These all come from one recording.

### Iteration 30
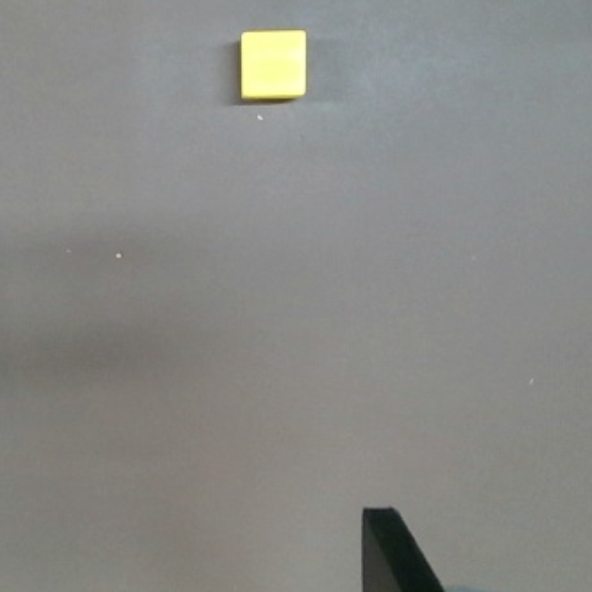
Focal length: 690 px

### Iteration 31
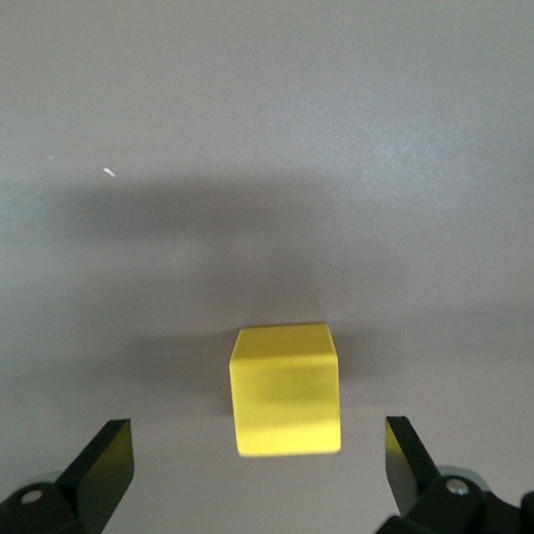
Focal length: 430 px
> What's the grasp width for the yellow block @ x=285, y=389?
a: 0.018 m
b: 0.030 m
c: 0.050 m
c: 0.050 m
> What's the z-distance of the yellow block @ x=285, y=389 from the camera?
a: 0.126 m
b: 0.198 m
b: 0.198 m
